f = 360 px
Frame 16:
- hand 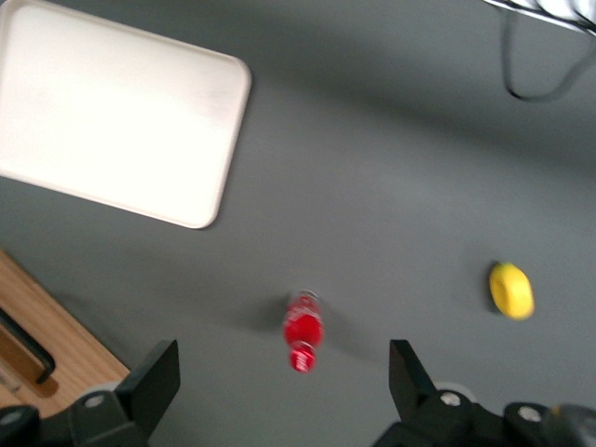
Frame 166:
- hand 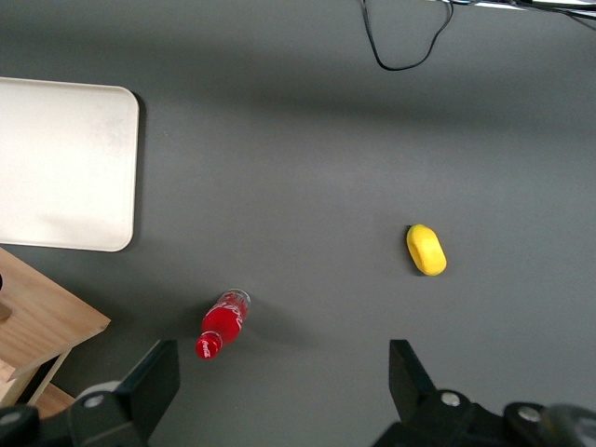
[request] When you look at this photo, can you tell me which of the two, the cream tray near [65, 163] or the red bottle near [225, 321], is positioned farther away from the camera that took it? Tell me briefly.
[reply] That would be the cream tray.
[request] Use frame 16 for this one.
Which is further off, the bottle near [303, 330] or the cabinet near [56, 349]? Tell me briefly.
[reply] The cabinet, it's more distant.
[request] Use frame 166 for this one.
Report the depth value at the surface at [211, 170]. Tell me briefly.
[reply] That's 59.8 centimetres.
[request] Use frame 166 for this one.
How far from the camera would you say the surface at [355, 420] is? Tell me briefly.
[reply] Estimated at 62.7 centimetres.
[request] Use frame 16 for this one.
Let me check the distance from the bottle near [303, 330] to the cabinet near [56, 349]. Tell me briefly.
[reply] Best guess: 37.8 centimetres.
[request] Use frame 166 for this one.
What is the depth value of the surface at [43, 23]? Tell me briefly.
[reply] Roughly 57.9 centimetres from the viewpoint.
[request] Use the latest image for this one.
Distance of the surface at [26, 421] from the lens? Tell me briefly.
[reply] 9.1 centimetres, roughly.
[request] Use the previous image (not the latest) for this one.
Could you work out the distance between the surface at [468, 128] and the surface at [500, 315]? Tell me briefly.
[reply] Looks like 31.4 centimetres.
